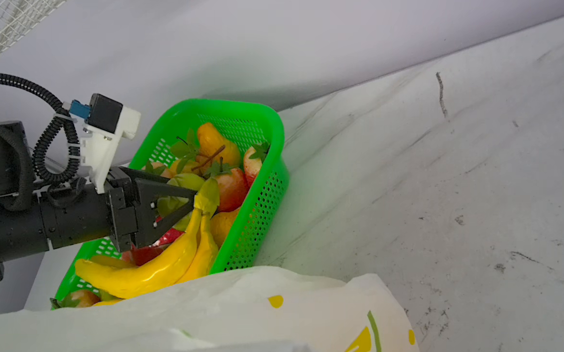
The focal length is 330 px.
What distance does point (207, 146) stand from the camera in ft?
1.581

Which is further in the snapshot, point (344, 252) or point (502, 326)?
point (344, 252)

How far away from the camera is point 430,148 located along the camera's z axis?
393 millimetres

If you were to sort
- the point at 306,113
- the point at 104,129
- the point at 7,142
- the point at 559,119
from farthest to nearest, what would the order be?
the point at 306,113 > the point at 559,119 > the point at 104,129 > the point at 7,142

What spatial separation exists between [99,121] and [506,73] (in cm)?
44.9

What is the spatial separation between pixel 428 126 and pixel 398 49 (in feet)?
0.407

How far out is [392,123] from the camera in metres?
0.435

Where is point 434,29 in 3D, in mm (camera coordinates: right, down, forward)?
(199, -179, 441)

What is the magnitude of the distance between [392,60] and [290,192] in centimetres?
23.3

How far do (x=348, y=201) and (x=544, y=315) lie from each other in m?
0.214

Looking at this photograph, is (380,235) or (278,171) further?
(278,171)

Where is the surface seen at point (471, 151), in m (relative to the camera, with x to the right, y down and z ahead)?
(0.212, -0.025, 0.369)

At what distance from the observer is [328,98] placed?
0.512m

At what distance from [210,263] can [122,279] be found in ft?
0.335

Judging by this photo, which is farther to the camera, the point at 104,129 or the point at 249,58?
the point at 249,58

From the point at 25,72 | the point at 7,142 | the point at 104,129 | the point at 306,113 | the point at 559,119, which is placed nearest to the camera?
the point at 7,142

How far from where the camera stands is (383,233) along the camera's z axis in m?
0.372

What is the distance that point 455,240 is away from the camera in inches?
13.12

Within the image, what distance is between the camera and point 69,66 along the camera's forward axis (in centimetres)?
54.3

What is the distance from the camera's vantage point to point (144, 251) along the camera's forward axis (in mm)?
420

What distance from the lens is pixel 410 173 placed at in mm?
392

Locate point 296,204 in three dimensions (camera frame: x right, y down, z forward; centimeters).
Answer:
(1.9, 3.8, 44.8)

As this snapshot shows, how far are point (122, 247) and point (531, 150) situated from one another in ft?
1.403
